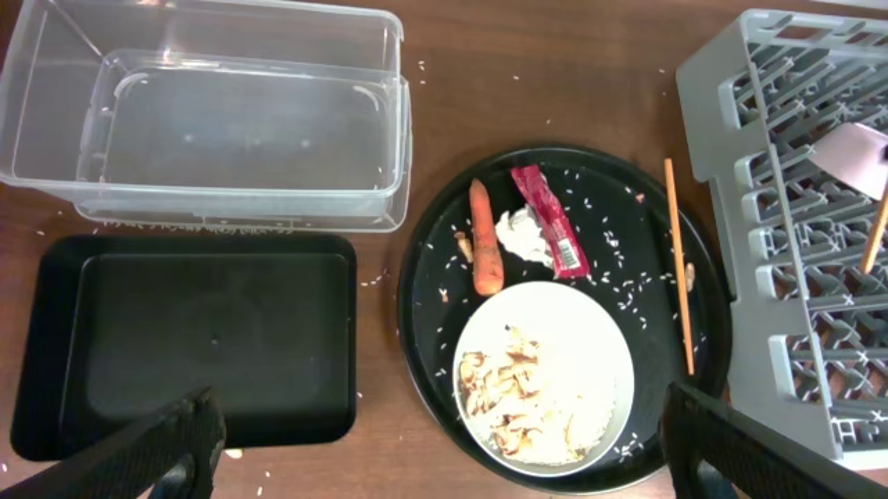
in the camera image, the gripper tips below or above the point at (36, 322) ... Below
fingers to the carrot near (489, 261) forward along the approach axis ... 0.334 meters
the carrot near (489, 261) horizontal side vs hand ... Right
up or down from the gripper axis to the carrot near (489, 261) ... Down
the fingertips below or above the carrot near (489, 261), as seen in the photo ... Below
